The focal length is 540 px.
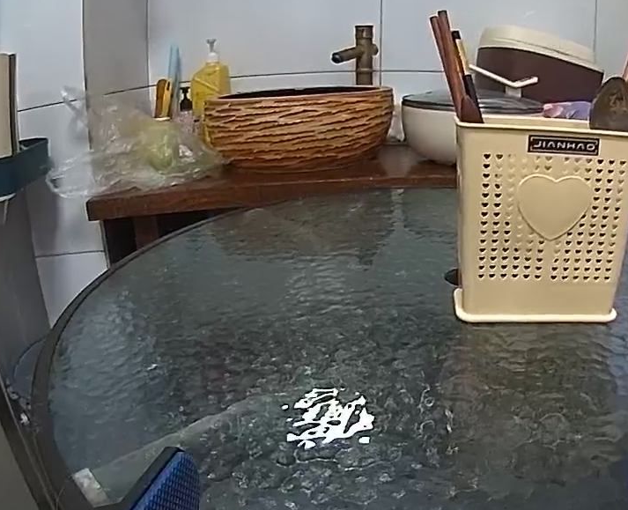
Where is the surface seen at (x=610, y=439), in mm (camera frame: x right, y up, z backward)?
(169, -106, -265)

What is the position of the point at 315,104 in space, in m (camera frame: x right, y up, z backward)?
(-0.003, 0.261, -0.919)

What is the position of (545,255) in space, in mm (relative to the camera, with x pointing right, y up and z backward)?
(174, 1, -382)

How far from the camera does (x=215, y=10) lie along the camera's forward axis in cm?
125.7

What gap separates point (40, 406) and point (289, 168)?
2.347 feet

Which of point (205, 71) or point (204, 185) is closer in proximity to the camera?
point (204, 185)

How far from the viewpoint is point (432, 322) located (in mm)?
422

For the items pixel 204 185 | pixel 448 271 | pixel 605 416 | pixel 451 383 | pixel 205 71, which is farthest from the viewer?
pixel 205 71

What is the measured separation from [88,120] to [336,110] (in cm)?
47.2

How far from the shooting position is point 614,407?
0.955 ft

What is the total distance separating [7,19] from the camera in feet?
2.86

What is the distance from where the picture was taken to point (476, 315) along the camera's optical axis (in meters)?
0.41

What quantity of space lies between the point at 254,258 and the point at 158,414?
28.2cm

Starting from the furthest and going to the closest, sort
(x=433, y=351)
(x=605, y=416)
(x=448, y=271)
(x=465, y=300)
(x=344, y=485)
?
(x=448, y=271), (x=465, y=300), (x=433, y=351), (x=605, y=416), (x=344, y=485)

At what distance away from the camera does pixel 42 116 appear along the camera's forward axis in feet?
3.07

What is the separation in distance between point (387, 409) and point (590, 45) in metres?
1.37

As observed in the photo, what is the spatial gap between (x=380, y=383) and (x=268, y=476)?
108mm

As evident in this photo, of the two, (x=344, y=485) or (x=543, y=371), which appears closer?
(x=344, y=485)

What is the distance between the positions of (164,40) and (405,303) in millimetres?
1112

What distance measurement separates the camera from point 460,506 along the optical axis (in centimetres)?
23.7

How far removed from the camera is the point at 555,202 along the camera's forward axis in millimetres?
364

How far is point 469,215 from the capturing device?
0.38 metres

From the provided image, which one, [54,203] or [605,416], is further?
[54,203]
